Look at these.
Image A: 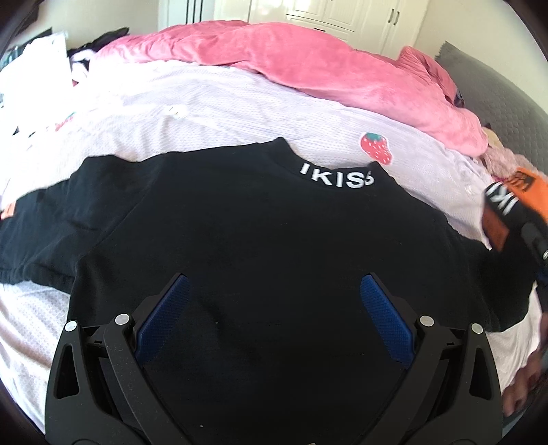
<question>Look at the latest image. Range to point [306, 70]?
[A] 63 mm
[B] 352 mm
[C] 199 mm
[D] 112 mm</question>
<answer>B</answer>
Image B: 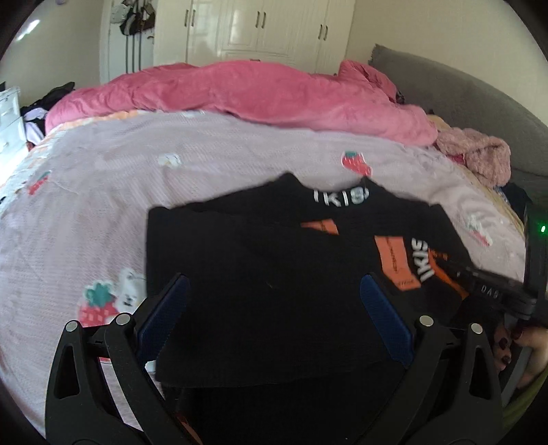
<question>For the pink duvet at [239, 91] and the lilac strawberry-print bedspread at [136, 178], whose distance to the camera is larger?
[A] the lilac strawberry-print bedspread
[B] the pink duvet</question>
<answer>B</answer>
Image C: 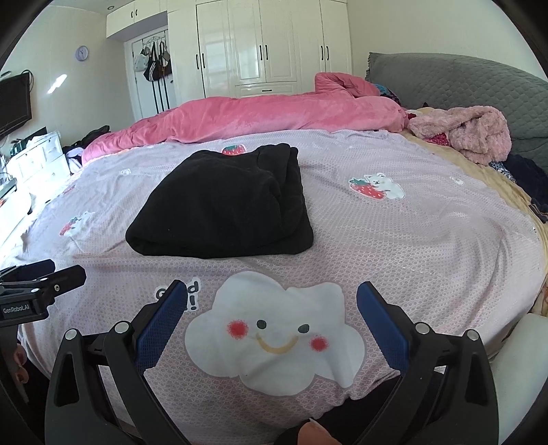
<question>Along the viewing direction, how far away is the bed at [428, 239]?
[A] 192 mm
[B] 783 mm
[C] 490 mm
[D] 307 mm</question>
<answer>A</answer>
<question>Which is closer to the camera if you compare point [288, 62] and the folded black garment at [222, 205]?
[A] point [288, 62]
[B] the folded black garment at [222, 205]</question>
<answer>B</answer>
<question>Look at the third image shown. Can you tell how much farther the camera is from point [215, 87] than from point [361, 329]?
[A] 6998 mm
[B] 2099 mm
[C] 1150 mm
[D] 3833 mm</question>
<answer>B</answer>
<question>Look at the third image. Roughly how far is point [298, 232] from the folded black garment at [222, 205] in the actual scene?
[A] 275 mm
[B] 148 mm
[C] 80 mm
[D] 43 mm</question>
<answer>C</answer>
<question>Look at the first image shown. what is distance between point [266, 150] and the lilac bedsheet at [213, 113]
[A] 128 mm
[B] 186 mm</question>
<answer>A</answer>
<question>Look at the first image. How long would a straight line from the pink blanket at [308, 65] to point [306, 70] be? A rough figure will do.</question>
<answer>14 mm</answer>
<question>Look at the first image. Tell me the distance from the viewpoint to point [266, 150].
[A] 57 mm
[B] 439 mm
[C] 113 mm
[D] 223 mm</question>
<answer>D</answer>
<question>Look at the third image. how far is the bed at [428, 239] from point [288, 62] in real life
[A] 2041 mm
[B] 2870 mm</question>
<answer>B</answer>
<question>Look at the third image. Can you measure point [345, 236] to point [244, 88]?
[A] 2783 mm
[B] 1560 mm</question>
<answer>A</answer>
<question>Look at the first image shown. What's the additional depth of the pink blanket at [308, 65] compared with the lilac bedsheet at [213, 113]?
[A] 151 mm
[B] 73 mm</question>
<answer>B</answer>
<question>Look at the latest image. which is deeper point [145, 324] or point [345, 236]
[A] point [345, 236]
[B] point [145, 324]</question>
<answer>A</answer>
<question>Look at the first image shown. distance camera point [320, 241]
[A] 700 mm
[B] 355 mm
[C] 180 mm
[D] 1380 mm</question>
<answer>C</answer>
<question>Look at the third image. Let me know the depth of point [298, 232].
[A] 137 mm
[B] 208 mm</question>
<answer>B</answer>
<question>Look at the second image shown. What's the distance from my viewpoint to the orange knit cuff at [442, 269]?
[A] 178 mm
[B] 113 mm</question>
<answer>A</answer>
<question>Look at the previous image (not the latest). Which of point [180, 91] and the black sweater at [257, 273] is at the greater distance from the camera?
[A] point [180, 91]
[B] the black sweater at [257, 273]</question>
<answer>A</answer>
